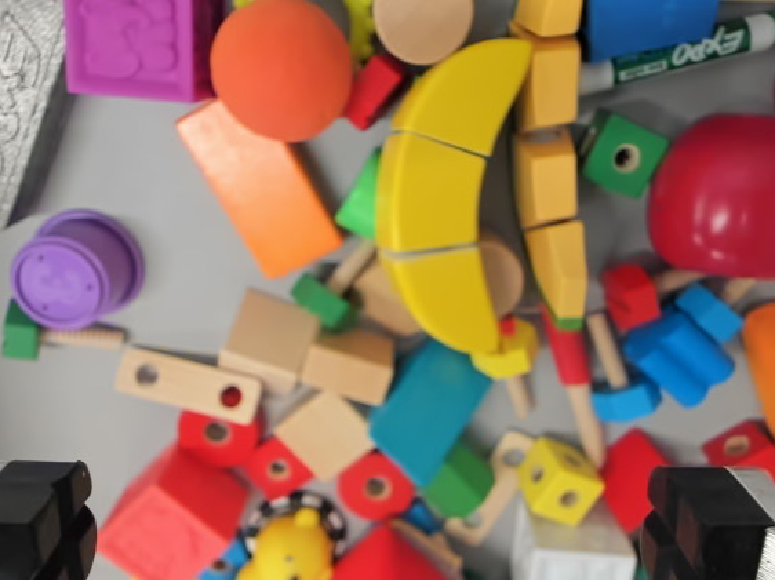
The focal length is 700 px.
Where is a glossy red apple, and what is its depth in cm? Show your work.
Position in the image: (738, 194)
Edge pixels: (736, 278), (743, 114)
Size in pixels = √((743 - 736)² + (278 - 114)²) = 164 px
Actual size ≈ 7.3 cm
Depth = focal length × actual size / size in pixels = 700 × 7.3 / 164 = 31.2 cm
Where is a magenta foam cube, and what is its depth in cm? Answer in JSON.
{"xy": [142, 25], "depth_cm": 29.6}
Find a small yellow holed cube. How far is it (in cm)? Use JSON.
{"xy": [560, 478], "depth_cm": 38.5}
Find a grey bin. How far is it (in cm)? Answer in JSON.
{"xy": [156, 284], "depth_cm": 38.9}
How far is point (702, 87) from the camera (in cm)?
35.0
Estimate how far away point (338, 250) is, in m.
0.381
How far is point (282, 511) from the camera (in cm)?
42.8
